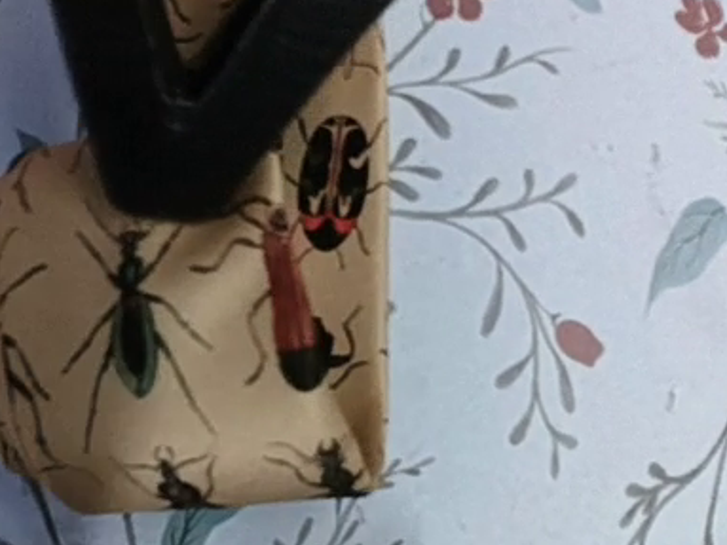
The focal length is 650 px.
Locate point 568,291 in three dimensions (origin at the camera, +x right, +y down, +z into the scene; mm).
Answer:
(39, 3, 120)

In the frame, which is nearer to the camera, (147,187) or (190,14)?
(147,187)

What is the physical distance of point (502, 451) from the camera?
0.370 ft

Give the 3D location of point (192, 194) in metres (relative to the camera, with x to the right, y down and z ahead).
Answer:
(-0.022, -0.010, 0.080)

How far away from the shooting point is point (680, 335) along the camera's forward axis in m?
0.12

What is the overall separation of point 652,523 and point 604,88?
0.09m

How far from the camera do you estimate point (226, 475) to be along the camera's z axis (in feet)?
0.26

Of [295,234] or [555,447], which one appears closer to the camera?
[295,234]

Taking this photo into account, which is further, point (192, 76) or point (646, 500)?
point (646, 500)

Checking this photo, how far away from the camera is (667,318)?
0.12m

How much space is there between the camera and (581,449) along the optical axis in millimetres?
114

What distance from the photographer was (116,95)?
0.232ft

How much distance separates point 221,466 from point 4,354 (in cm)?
3.3

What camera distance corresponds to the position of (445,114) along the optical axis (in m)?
0.12

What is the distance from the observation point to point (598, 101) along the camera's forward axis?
0.13 meters

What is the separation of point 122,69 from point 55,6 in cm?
1.1

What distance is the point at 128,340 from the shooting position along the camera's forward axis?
0.08 m

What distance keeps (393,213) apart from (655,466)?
0.232ft

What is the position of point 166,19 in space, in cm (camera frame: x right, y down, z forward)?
(-2.4, -3.1, 7.3)

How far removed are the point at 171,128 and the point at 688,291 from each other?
103 mm

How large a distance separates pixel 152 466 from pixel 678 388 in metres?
0.10
